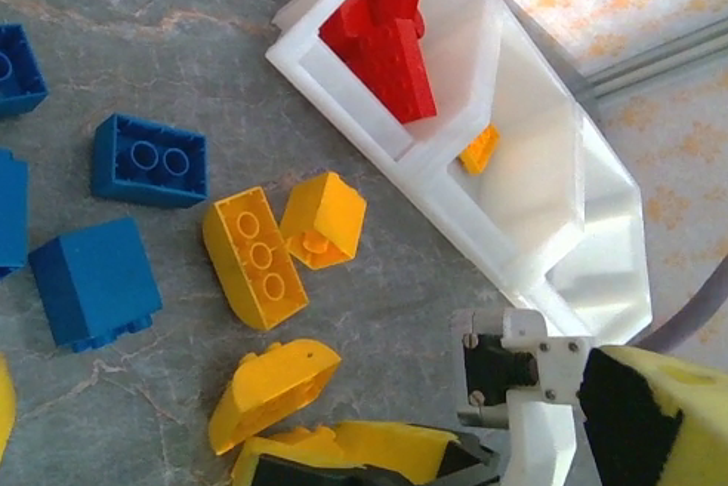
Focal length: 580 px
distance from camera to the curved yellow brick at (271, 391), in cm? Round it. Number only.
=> 24
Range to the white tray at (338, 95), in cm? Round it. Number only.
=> 34
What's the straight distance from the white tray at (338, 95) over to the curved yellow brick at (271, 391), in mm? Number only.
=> 170
